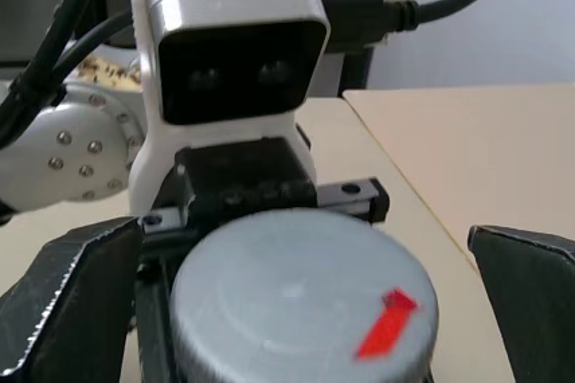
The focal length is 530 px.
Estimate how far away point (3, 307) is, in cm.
6.4
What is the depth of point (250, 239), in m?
0.104
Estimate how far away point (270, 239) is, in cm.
10.4
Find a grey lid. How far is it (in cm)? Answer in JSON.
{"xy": [278, 296], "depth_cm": 9.0}
